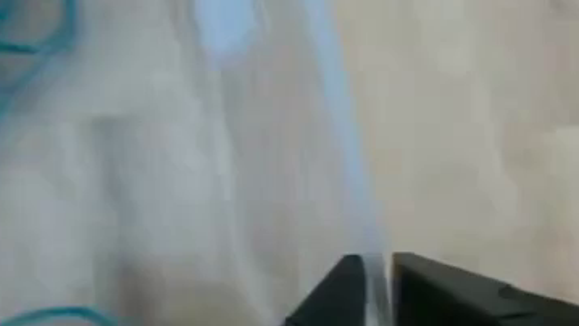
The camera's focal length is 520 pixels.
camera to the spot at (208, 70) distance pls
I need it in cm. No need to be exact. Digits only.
17
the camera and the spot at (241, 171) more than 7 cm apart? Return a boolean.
true
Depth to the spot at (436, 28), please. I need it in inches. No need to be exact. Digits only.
7
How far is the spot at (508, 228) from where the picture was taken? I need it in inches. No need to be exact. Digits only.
7
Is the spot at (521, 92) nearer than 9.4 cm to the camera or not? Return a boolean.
false
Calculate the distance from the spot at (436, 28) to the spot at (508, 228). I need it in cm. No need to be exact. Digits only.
8
